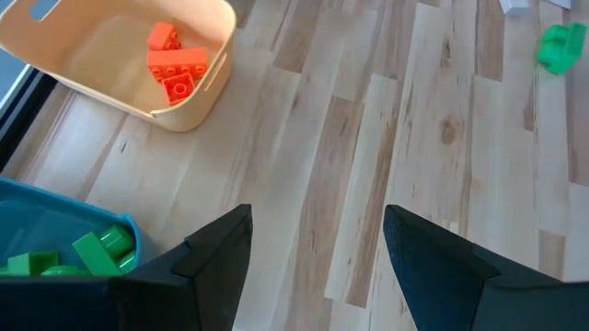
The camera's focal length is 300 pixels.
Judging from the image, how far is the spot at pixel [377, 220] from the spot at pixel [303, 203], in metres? 0.08 m
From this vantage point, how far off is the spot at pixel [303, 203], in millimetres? 330 mm
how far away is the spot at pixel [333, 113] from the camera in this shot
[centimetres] 37 cm
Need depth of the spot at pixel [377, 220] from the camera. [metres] 0.33 m
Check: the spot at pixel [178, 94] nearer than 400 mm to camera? Yes
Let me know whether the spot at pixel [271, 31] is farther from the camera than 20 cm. Yes
